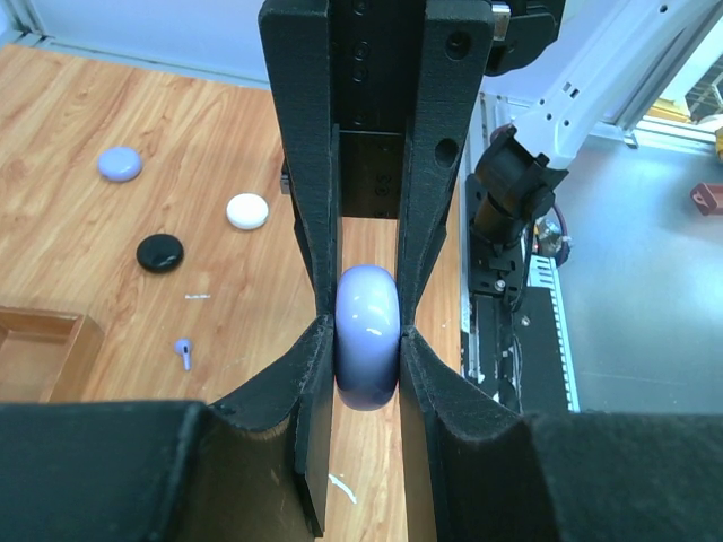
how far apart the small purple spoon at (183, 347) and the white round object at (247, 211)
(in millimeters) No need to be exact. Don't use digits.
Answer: One hundred eighty-one millimetres.
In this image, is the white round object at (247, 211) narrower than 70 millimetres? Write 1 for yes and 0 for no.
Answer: 1
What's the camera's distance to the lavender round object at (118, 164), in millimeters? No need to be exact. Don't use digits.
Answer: Five hundred forty-two millimetres.
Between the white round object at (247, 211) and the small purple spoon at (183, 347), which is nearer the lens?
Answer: The small purple spoon.
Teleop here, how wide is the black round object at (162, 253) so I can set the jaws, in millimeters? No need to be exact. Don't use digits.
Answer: Forty-eight millimetres.
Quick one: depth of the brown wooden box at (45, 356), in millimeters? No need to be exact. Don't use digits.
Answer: Four hundred twenty millimetres.
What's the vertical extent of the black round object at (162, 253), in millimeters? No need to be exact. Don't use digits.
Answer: Nineteen millimetres.
